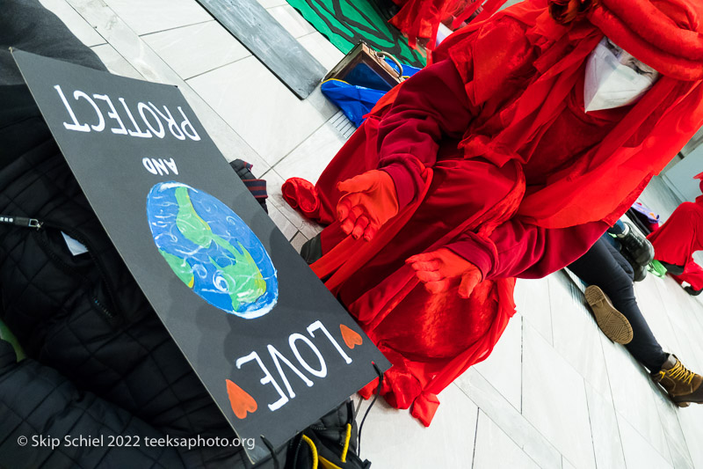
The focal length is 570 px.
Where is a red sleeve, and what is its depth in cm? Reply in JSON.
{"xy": [527, 248], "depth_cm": 113.7}
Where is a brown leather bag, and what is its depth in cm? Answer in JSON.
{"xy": [367, 69], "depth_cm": 212.5}
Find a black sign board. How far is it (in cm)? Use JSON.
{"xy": [203, 251], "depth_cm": 84.2}
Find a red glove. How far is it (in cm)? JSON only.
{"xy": [445, 271], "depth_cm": 99.1}
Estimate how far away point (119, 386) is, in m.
0.82
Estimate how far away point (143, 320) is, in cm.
84.4
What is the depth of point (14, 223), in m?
0.82
